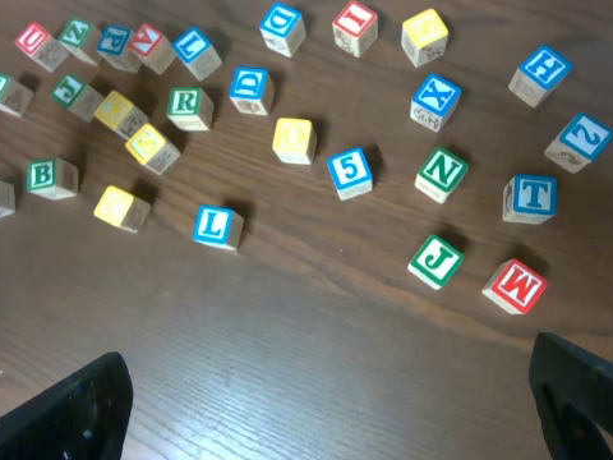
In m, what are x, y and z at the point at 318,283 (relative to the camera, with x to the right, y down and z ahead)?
(0.011, 0.045, 0.354)

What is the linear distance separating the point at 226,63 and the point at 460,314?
32.3 cm

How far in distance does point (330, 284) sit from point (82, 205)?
0.26 m

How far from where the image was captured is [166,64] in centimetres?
42.3

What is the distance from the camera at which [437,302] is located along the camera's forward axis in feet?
1.10

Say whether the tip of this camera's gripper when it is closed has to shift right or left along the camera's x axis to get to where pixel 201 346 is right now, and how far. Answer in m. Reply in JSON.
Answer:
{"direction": "left", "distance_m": 0.093}

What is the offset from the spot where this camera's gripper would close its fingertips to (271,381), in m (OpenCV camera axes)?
(-0.031, 0.091, 0.250)

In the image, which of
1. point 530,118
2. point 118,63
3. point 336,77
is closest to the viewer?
point 530,118

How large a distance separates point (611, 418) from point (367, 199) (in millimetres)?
299

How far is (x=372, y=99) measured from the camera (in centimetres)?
38.0

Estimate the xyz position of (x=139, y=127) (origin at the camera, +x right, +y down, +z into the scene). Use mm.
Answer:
(-164, -101, 411)

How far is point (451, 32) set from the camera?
0.38 meters

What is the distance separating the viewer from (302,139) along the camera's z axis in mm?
351

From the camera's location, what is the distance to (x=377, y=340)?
1.104 feet

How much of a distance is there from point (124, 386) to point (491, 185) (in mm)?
327

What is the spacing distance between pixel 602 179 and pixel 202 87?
1.215ft

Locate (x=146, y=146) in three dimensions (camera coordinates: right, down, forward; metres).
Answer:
(-0.144, -0.076, 0.377)

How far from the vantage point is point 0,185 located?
414 millimetres

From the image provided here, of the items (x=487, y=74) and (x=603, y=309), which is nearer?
(x=603, y=309)

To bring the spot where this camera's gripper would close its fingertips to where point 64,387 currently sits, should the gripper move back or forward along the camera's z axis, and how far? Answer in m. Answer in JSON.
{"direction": "back", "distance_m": 0.018}

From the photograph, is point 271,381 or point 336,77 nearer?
point 271,381

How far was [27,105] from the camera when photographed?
0.45 meters

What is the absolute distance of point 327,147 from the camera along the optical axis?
0.38 meters

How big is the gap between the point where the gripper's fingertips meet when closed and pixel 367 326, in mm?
254

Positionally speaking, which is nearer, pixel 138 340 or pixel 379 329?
pixel 379 329

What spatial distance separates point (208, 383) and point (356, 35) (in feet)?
1.08

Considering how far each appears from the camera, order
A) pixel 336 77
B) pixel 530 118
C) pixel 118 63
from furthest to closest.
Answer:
pixel 118 63
pixel 336 77
pixel 530 118
